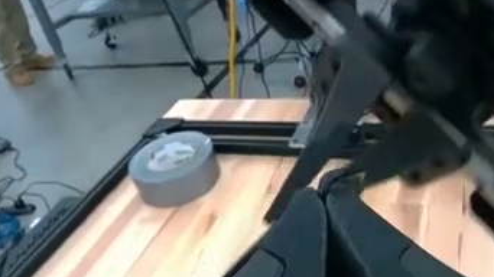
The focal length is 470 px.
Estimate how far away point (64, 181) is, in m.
2.253
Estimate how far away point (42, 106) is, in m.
3.080
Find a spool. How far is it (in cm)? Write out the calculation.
Location: (174, 169)
Edges: (137, 187), (212, 150)
Size in the image = sqrt((212 - 137)**2 + (187 - 150)**2) = 84 px
Physical size ~ 12.6 cm
Distance from the camera = focal length * physical size / size in the image = 470 * 12.6 / 84 = 70.5 cm
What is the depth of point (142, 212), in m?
0.713
